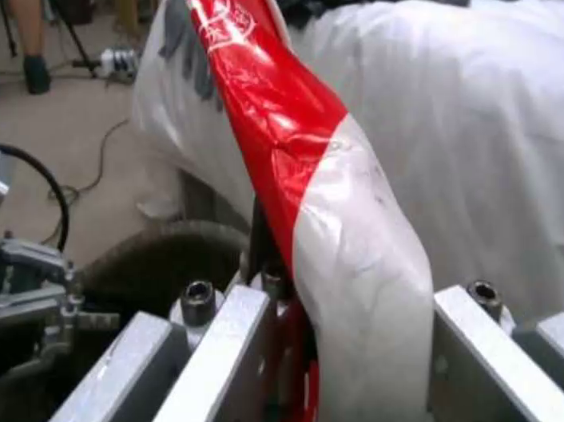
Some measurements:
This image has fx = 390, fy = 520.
Could you figure out which of the spot at pixel 394,136 and the spot at pixel 436,1 is farther away?

The farther one is the spot at pixel 436,1.

Work out how much farther the spot at pixel 117,194 lies from the camera than the spot at pixel 506,33 does.

Approximately 89.7cm.

Quick one: depth of the spot at pixel 168,109?

Looks like 90.0cm.

Say whether the spot at pixel 427,97 is located less than 60cm from the camera that shot this.

Yep

distance camera the spot at pixel 159,58

About 90.7cm from the camera.

How far from the spot at pixel 394,136 is the spot at pixel 506,33?

12.4cm

If you measured straight from the spot at pixel 168,109 to the spot at pixel 436,1 with a ruler, what would you get?

Straight line: 63.3cm.

